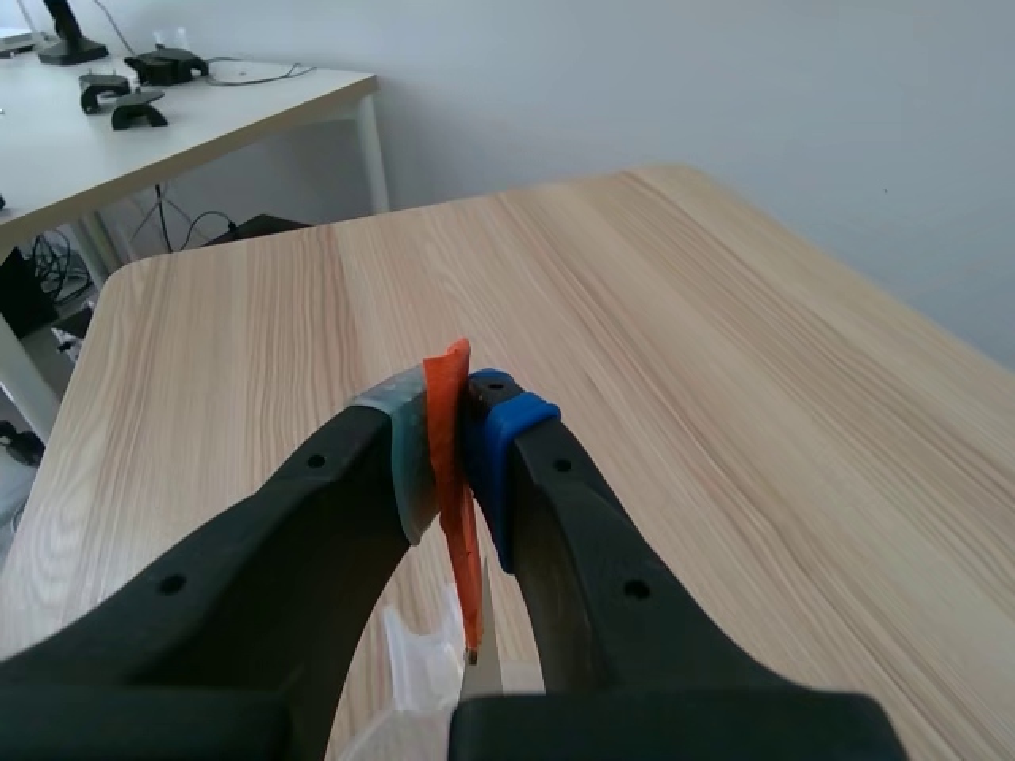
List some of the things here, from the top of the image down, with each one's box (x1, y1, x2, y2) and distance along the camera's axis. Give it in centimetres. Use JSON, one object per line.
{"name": "black monitor stand", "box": [38, 0, 109, 65], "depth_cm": 112.3}
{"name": "clear plastic container", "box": [154, 27, 190, 51], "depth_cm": 107.9}
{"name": "black plastic part", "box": [38, 38, 109, 67], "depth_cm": 111.7}
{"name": "black plastic part", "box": [124, 48, 209, 87], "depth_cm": 95.4}
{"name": "white desk", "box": [0, 54, 389, 439], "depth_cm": 73.1}
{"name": "black plastic part", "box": [79, 75, 130, 114], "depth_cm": 86.6}
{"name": "black plastic part", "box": [111, 90, 168, 130], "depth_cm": 81.2}
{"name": "black plastic part", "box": [205, 214, 309, 247], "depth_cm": 112.0}
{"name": "black plastic part", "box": [52, 304, 94, 339], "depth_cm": 89.4}
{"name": "black plastic part", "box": [0, 407, 409, 761], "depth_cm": 6.7}
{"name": "black plastic part", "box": [0, 420, 44, 468], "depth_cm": 118.4}
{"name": "clear plastic container", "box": [338, 585, 544, 761], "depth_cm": 27.3}

